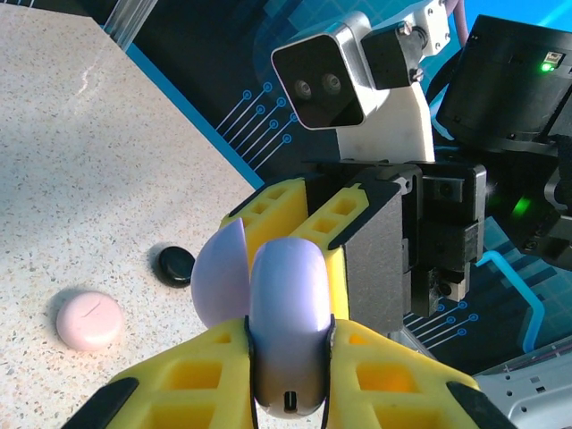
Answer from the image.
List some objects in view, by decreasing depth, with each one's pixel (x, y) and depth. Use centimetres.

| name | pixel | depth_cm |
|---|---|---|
| black round object | [175, 264] | 37.3 |
| pink round object | [90, 321] | 27.5 |
| black round object | [303, 89] | 16.2 |
| black round object | [331, 83] | 14.8 |

